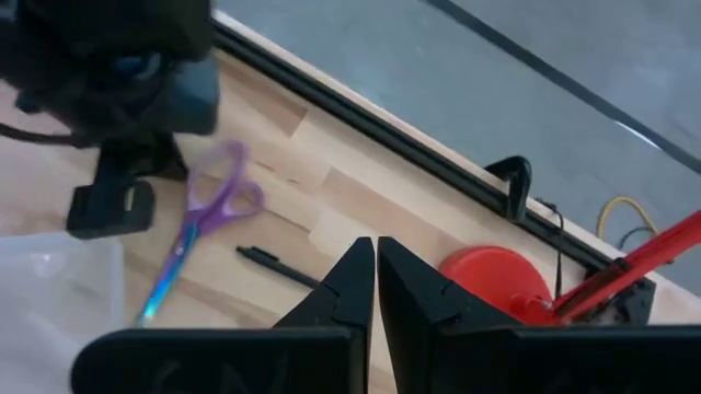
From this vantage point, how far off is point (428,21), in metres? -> about 1.422 metres
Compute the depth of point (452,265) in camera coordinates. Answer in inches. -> about 15.6 inches
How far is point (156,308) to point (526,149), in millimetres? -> about 1402 millimetres
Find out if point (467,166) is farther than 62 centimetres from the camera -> no
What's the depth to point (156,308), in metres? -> about 0.333 metres
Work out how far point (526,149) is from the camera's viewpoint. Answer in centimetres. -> about 139.0 centimetres
